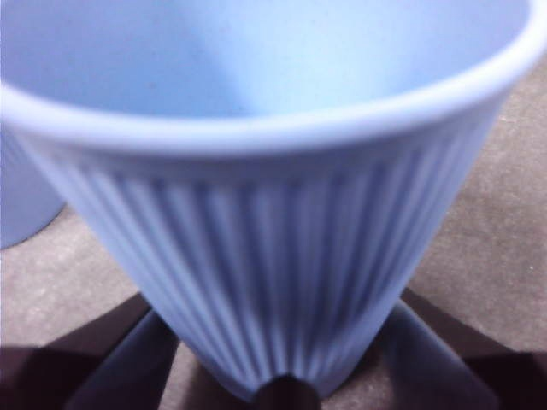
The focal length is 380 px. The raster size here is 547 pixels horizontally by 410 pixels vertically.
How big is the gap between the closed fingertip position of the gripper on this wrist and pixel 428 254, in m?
0.059

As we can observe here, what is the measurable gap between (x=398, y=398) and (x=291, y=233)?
0.078 metres

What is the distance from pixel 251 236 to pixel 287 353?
0.036m

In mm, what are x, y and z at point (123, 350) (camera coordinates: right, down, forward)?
(-34, 32, 84)

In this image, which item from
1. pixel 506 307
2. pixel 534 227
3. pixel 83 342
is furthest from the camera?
pixel 534 227

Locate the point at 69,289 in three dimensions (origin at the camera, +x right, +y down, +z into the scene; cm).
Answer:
(-8.8, 3.6, 16.2)

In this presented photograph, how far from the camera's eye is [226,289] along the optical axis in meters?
0.063

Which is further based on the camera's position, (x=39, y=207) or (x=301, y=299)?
(x=39, y=207)

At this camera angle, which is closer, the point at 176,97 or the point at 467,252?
the point at 176,97

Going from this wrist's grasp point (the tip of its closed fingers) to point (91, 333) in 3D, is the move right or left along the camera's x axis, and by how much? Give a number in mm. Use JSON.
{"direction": "left", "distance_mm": 41}

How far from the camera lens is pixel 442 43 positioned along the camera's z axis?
7.2 centimetres

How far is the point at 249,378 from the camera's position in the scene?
0.092 m

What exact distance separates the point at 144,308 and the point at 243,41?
73 mm

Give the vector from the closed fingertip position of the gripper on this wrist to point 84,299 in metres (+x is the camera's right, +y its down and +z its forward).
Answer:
(-0.079, 0.013, 0.023)

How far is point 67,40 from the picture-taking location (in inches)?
2.91

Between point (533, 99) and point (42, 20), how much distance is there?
22.4 cm

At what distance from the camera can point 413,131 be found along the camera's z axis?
4.5 cm

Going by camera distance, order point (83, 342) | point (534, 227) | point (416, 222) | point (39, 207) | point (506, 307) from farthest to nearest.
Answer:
point (39, 207)
point (534, 227)
point (506, 307)
point (83, 342)
point (416, 222)

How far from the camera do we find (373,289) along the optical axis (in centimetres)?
7.0

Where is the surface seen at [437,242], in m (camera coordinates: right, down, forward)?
(0.062, 0.015, 0.152)

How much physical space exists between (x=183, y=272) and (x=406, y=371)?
72mm

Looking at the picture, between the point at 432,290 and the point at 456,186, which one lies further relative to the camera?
the point at 432,290

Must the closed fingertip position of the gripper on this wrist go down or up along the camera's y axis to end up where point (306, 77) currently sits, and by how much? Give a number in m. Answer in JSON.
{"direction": "up", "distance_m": 0.059}

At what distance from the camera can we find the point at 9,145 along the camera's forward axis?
0.150 meters

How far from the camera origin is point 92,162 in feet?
0.147

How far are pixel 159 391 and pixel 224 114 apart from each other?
0.079 metres

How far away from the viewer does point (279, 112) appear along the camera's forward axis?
109 millimetres
